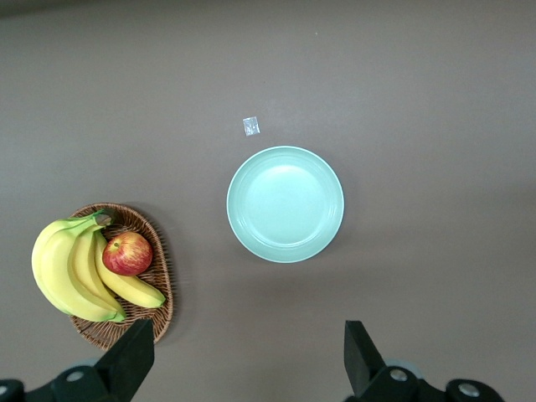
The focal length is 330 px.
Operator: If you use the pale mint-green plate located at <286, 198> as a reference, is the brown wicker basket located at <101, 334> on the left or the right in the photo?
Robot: left
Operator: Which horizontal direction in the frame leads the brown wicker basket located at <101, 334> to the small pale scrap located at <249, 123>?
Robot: right
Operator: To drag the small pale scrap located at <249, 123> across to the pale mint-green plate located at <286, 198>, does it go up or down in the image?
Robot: down
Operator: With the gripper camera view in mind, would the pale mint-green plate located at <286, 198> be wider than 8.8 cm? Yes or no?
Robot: yes
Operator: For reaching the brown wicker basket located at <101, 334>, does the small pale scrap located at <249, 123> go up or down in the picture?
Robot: down
